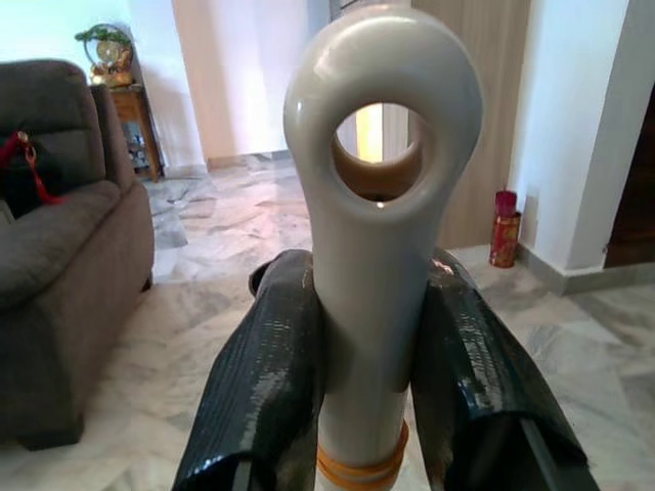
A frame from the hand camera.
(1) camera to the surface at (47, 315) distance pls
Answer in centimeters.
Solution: 93.5
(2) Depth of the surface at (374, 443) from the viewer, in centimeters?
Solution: 9.5
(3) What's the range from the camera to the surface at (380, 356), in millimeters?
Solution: 76
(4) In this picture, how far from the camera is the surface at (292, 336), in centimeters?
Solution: 6.1
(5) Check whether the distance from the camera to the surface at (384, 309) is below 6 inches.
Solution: Yes
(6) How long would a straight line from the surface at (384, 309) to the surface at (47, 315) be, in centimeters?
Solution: 109.2
